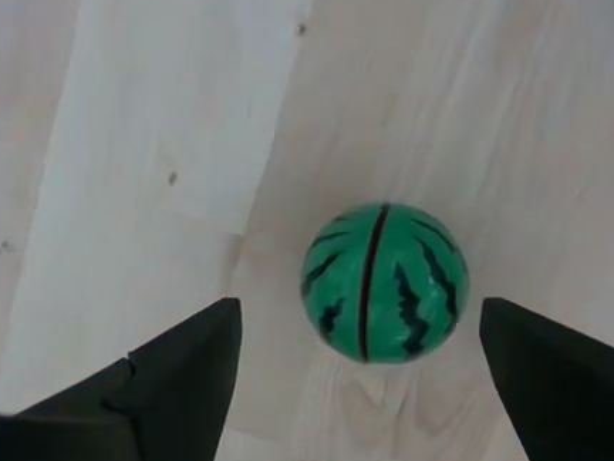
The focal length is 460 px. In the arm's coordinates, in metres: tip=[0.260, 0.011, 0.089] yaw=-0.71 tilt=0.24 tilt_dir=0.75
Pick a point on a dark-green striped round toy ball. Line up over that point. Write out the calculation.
Dark-green striped round toy ball: pixel (384, 282)
Going straight down, the gripper lands at: (349, 281)
Offset right in the picture ≈ 0.012 m
Offset up in the picture ≈ 0.000 m
Picture right, in the arm's axes = (cos(yaw), sin(yaw)) = (cos(-0.71), sin(-0.71)) = (0.758, -0.652)
Picture up, in the arm's axes = (-sin(yaw), cos(yaw)) = (0.652, 0.758)
Move = offset right × picture right + offset up × picture up = 0.012 × (0.758, -0.652) + 0.000 × (0.652, 0.758) = (0.009, -0.008) m
Target = tip + move = (0.260, 0.011) + (0.009, -0.008) = (0.269, 0.003) m
Length of the move = √(0.009² + (-0.008)²) = 0.012 m
Lined up to begin with (within 0.02 m)? 0.012 < 0.02, so yes
